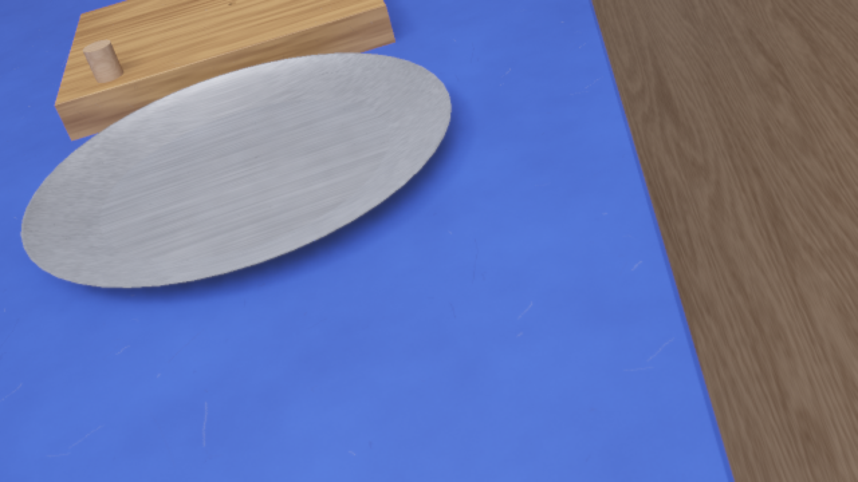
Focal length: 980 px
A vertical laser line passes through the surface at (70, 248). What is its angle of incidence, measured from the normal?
17°.
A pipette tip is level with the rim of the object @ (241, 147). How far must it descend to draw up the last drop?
0.012 m.
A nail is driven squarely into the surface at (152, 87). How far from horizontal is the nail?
0°.
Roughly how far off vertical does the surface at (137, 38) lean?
90°.
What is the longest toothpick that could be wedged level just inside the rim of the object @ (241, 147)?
0.223 m.
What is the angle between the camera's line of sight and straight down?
57°.
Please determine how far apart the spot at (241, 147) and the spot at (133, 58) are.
0.148 m.
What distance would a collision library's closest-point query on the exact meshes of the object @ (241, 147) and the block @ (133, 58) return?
0.008 m.
